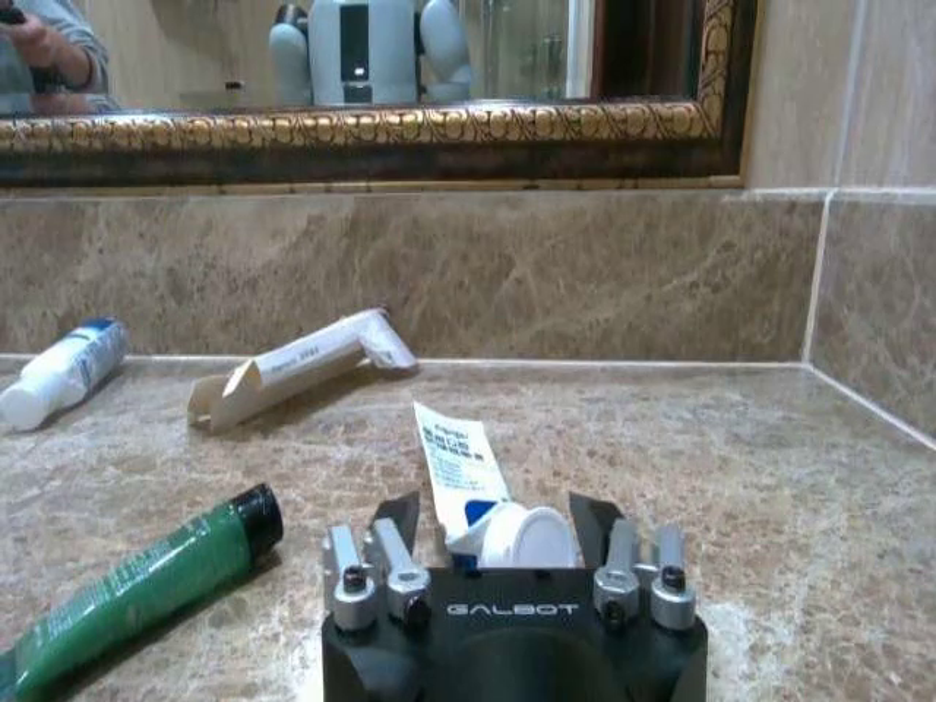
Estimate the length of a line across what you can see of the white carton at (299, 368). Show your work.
True size: about 17.6 cm
Opposite edges: (190, 403), (400, 336)
Size in the image = sqrt((400 - 190)^2 + (403 - 336)^2) = 220 px
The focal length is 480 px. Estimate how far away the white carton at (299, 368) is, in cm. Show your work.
Distance = focal length * true size / size in the image = 480 * 17.6 / 220 = 38.4 cm
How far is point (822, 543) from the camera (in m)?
0.23
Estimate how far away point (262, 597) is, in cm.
21.0
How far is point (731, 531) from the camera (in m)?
0.24
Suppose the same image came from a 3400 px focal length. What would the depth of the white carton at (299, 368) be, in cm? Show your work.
Distance = focal length * true size / size in the image = 3400 * 17.6 / 220 = 272.0 cm
